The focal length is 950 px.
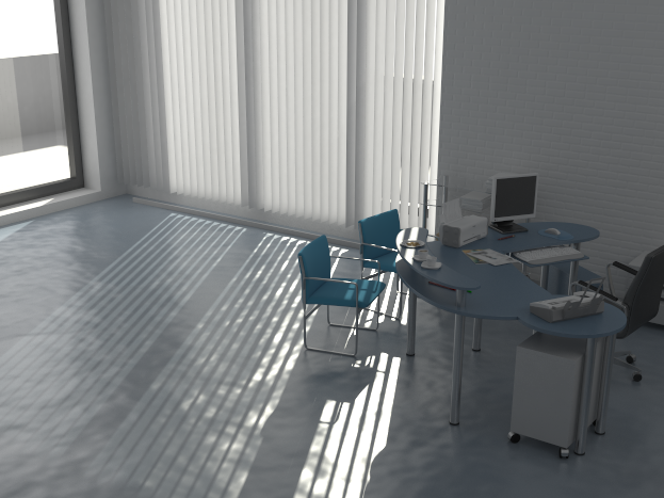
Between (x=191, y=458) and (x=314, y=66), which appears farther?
(x=314, y=66)

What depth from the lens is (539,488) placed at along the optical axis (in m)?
4.91

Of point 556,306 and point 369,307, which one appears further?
point 369,307

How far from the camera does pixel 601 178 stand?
7.52 meters

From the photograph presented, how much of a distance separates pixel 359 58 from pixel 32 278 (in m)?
3.46

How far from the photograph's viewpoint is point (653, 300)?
6.14m

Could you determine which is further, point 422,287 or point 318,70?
point 318,70

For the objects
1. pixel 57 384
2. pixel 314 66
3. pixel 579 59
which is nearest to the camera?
pixel 57 384

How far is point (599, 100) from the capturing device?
7.38 meters

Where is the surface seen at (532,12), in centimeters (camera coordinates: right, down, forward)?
(158, -186, 754)

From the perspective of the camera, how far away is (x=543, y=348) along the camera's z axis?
520 cm

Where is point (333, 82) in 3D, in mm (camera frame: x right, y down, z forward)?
(14, -1537, 8891)

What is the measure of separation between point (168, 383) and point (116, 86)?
5302mm

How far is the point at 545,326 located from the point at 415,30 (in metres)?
4.48

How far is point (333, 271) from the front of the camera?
8.38 metres

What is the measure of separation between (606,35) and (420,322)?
2.60 m

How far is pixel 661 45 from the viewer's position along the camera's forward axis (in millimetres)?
7020

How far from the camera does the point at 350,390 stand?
606 cm

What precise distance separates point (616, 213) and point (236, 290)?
10.4 ft

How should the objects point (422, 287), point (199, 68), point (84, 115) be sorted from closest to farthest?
point (422, 287)
point (199, 68)
point (84, 115)

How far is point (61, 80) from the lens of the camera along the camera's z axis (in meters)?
10.5

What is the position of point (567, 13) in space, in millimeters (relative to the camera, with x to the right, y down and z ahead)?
(1823, -1816, 7373)

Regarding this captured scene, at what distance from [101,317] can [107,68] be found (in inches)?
162
